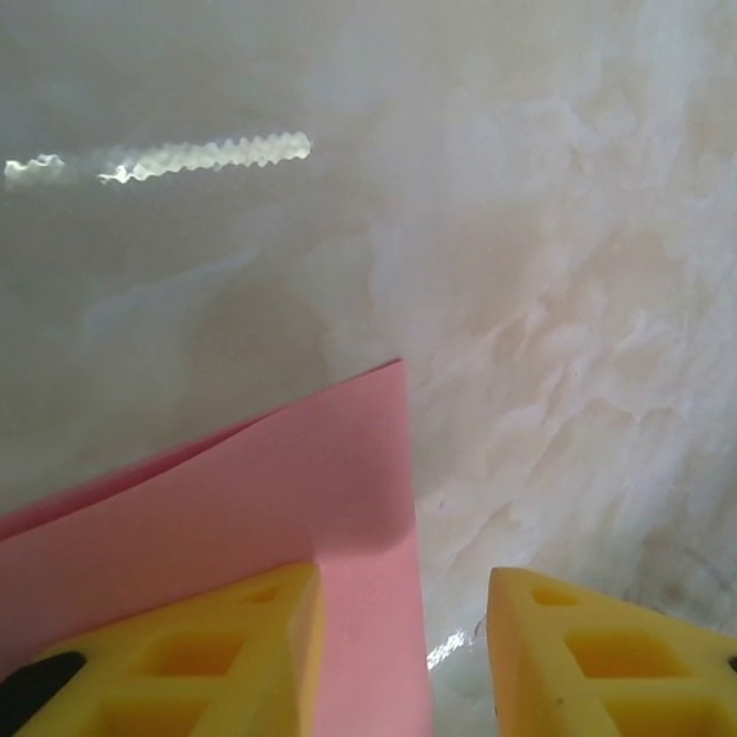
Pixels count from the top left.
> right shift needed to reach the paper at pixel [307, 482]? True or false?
false
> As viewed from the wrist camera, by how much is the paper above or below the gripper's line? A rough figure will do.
up: 0.02m
